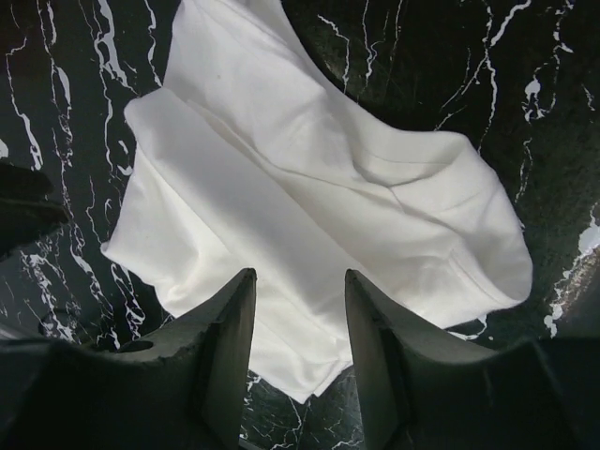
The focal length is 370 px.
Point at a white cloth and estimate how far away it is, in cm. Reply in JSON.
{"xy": [265, 172], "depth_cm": 22.1}
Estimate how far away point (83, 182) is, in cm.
32.7
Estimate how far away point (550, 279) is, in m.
0.210
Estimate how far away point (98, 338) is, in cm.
45.2
